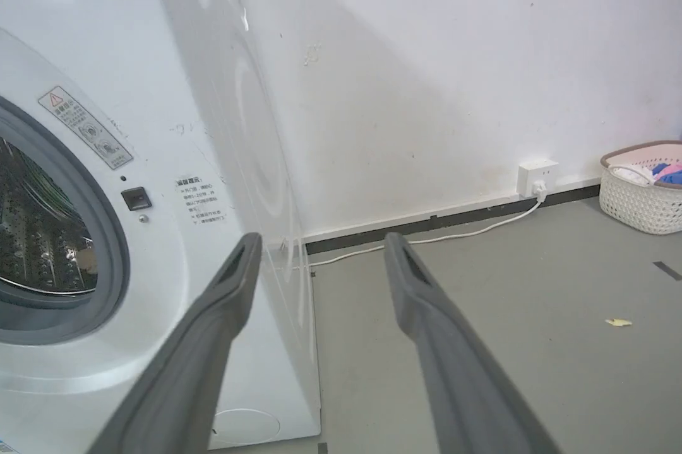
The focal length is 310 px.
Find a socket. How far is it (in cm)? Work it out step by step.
Pixel: (538, 171)
Edges: (517, 176), (556, 180)
Size in pixels = sqrt((556 - 517)**2 + (180 - 176)**2) = 39 px
Physical size ~ 10.9 cm
Distance from the camera = focal length * physical size / size in pixels = 310 * 10.9 / 39 = 86.6 cm
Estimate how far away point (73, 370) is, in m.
0.42
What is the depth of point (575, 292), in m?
0.66
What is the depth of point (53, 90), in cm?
25.1
